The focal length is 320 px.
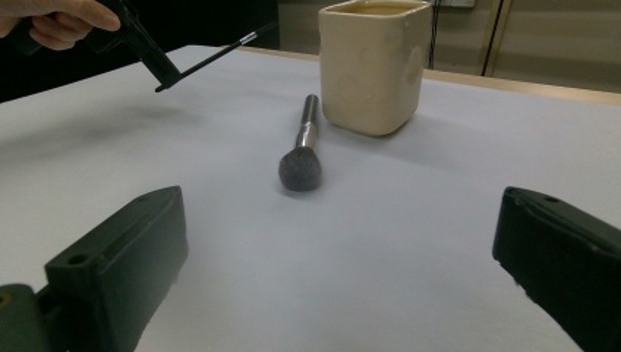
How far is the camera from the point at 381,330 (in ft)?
0.52

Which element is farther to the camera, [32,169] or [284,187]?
[32,169]

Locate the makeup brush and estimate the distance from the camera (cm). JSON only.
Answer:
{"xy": [302, 157], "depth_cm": 24.3}

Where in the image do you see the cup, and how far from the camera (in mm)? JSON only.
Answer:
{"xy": [374, 62], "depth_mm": 261}

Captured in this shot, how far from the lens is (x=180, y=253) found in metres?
0.08

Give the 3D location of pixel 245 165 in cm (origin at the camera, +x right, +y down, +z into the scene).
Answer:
(-5.8, -0.9, 28.6)

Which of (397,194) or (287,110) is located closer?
(397,194)

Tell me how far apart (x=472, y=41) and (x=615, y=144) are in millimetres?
1260

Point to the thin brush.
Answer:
(220, 56)

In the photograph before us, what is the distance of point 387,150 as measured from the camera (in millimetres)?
290

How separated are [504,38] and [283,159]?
4.617 ft

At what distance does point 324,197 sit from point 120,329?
0.619ft

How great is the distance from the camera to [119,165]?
300 millimetres

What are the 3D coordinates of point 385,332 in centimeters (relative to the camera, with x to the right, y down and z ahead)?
(3.8, 7.7, 15.7)

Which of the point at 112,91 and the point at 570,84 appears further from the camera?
the point at 570,84

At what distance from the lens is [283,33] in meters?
1.77

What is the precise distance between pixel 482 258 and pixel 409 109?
169 mm

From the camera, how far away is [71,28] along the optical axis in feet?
1.02

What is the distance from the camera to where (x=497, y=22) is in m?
1.26

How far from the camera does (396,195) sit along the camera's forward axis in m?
0.24
